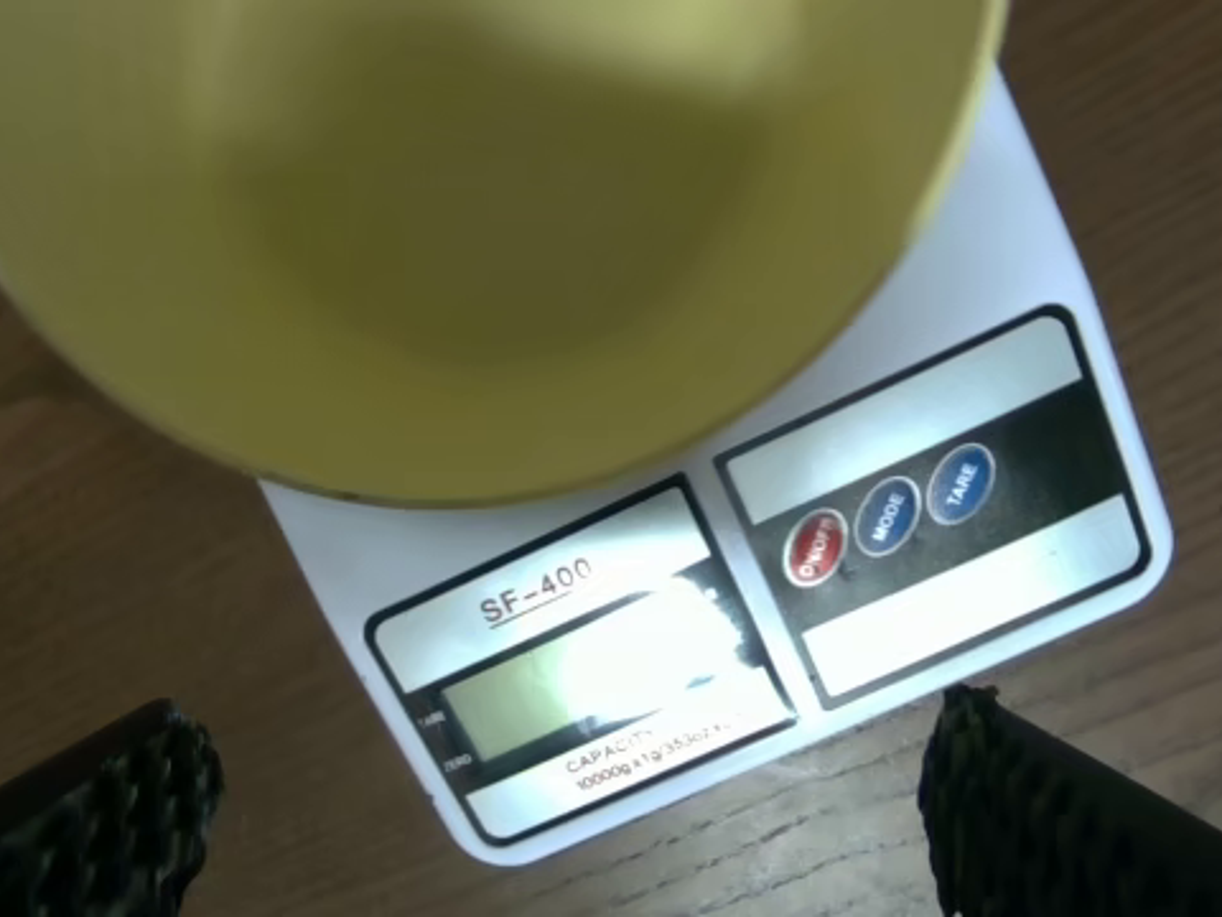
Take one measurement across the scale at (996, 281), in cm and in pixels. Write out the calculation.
True size ≈ 15.2 cm
Edge pixels: (385, 720), (1103, 318)
Apparent size = √((1103 − 385)² + (720 − 318)²) = 823 px
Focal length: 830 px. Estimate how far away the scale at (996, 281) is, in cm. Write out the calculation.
Depth = focal length × true size / apparent size = 830 × 15.2 / 823 = 15.3 cm
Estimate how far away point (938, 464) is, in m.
0.151
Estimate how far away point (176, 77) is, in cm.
12.3
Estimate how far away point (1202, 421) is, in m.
0.168
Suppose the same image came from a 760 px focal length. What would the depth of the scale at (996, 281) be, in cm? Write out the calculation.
Depth = focal length × true size / apparent size = 760 × 15.2 / 823 = 14.0 cm
